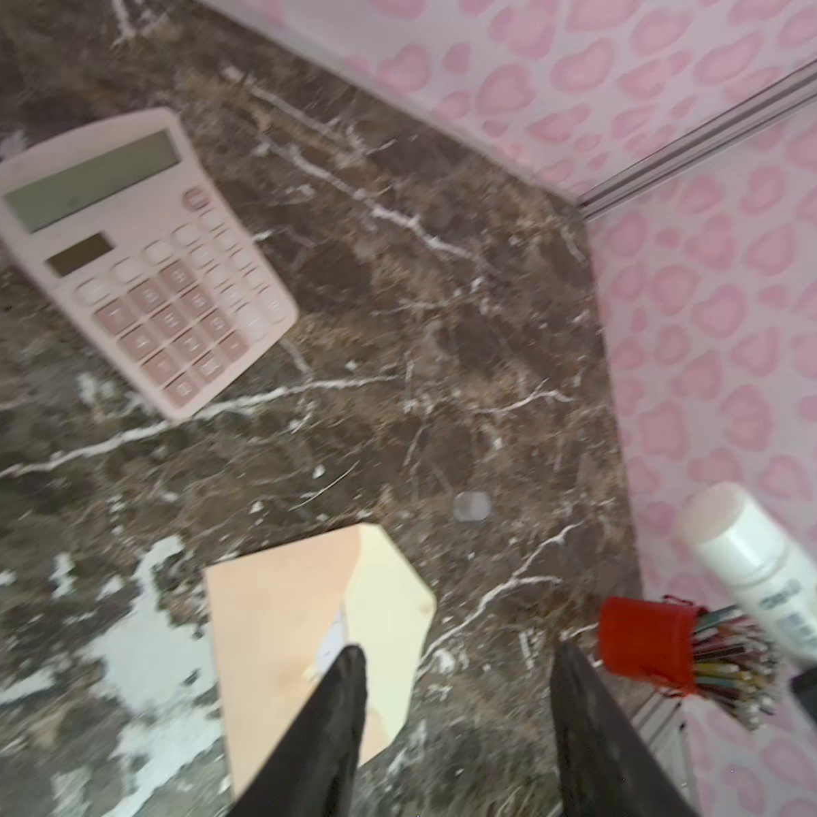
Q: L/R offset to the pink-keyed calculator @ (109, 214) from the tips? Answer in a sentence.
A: To line the gripper up with the pink-keyed calculator @ (109, 214), it needs to move 0.195 m left.
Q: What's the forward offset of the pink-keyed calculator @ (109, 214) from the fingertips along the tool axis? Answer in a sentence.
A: Ignoring sideways offset, the pink-keyed calculator @ (109, 214) is ahead of the fingertips along the tool axis by 0.222 m.
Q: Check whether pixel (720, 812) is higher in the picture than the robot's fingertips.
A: No.
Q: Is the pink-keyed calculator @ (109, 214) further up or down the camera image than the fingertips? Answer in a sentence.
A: The pink-keyed calculator @ (109, 214) is further up in the camera image.
